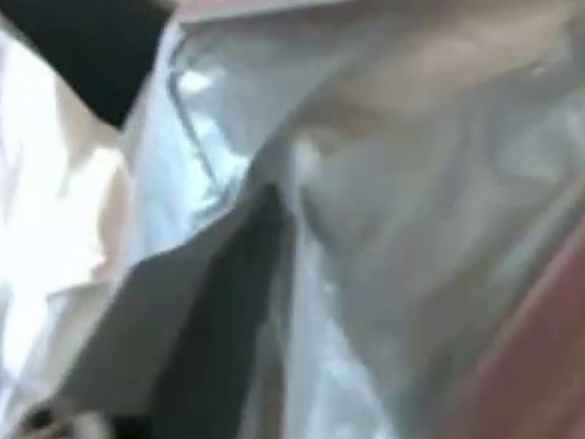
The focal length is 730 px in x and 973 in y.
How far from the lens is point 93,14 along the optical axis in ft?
2.529

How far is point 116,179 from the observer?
0.658 metres

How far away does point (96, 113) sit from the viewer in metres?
0.754

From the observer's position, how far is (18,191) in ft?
2.302

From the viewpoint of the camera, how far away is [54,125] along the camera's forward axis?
0.707m

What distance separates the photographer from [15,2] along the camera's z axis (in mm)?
755
